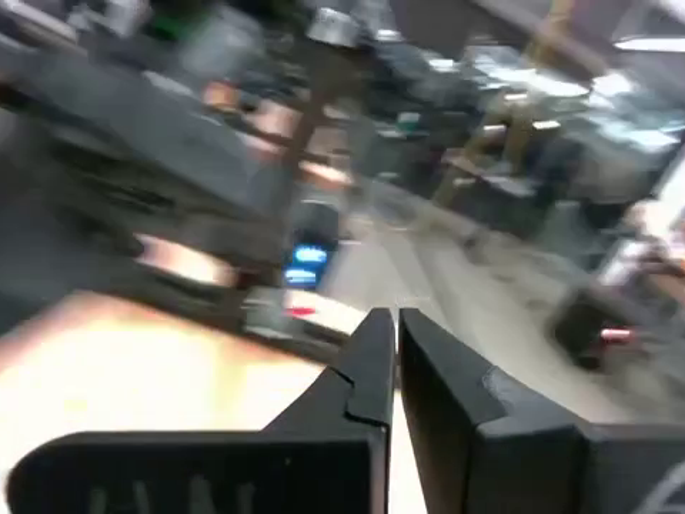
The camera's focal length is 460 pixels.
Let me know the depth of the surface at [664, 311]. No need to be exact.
336 cm.
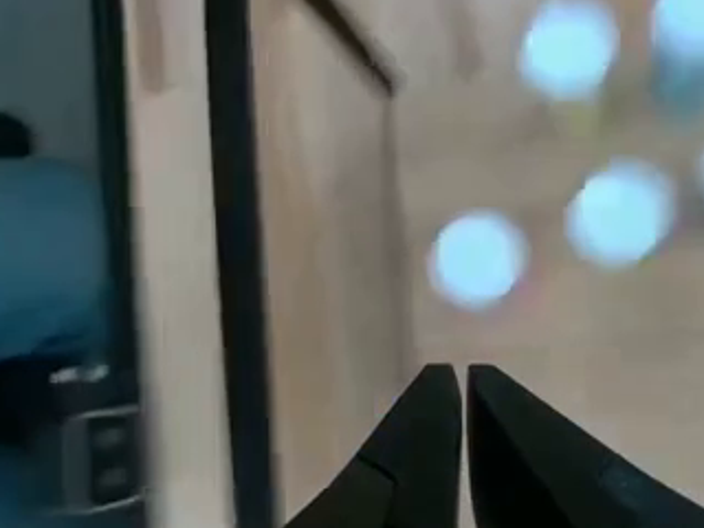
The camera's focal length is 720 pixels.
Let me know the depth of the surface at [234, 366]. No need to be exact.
15 cm.
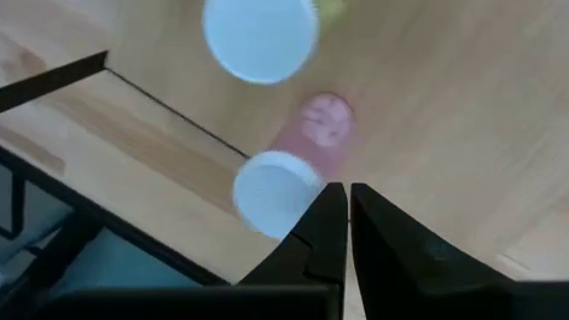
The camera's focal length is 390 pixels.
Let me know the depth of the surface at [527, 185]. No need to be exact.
15 cm.
